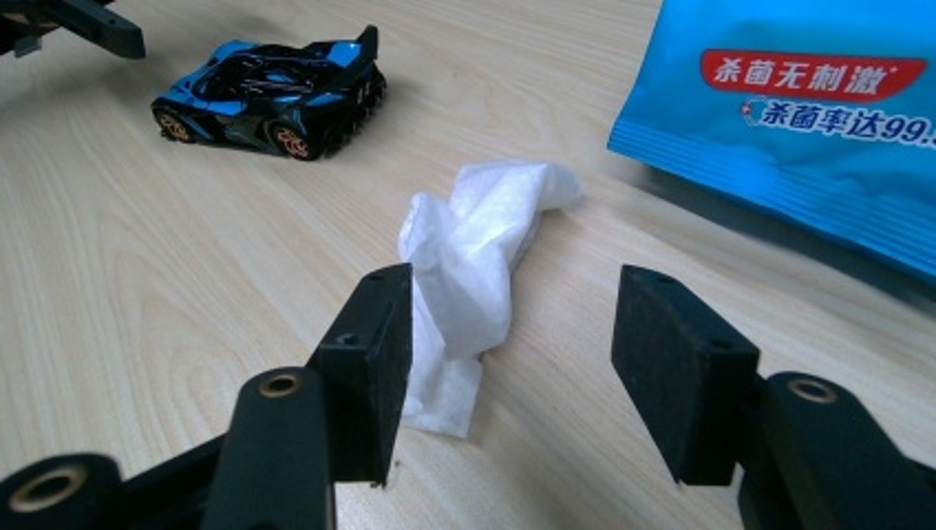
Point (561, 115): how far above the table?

Measured up from the table, point (561, 115) is at 0mm.

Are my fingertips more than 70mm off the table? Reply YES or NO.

NO

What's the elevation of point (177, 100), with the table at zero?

Relative to the table, the height of point (177, 100) is 26mm.

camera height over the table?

The lens's height over the table is 134mm.

